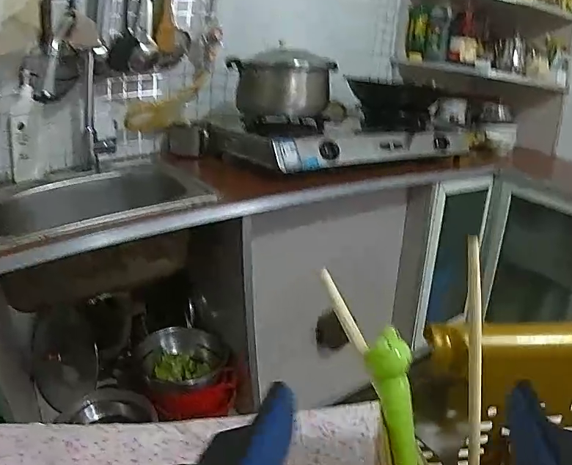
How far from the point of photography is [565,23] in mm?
1511

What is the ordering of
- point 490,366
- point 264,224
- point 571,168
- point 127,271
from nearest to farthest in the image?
point 490,366 → point 127,271 → point 264,224 → point 571,168

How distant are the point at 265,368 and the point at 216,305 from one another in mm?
197

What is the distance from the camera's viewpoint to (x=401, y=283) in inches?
53.96

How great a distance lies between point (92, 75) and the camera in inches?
40.21

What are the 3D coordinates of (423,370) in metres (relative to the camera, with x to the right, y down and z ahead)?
(0.062, 0.064, 0.196)

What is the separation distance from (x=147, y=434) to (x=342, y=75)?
1526mm

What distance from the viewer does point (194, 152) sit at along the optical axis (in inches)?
49.20

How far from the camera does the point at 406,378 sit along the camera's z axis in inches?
7.26

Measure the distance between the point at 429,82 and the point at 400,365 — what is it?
1848 millimetres

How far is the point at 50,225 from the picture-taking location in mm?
805

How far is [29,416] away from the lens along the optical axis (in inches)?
41.21

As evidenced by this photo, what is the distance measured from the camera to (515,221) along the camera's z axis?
1353 millimetres

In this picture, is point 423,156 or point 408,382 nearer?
point 408,382

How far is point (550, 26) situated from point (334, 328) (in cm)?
154.0

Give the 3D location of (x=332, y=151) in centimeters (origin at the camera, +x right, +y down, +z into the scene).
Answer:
(10.4, -19.0, 105.0)

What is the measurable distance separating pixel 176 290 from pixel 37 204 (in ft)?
1.627

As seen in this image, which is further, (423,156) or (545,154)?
(545,154)

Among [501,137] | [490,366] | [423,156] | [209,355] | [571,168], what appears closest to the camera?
[490,366]

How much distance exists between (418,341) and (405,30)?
124.7 centimetres

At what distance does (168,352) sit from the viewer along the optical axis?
1124mm

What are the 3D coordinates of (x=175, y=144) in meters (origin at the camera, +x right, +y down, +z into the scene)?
(-0.331, -0.256, 1.293)

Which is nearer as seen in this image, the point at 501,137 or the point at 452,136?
the point at 452,136
